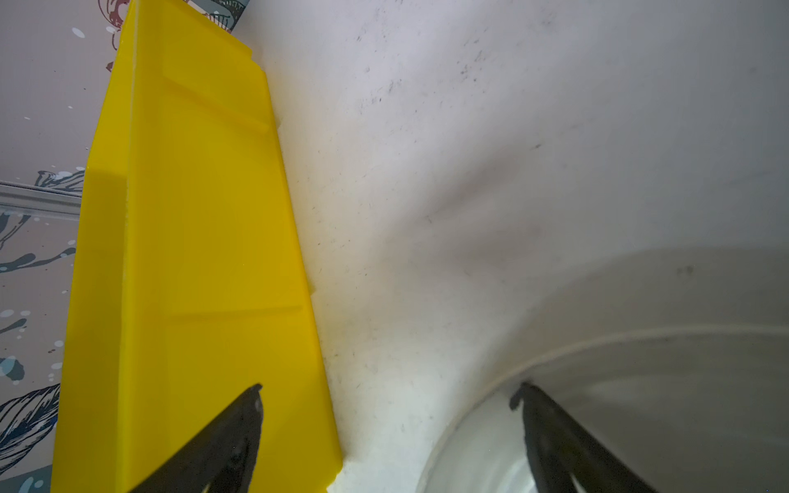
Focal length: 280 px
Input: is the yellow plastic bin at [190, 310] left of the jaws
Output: Yes.
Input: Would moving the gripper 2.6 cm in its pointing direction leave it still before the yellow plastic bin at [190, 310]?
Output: Yes.
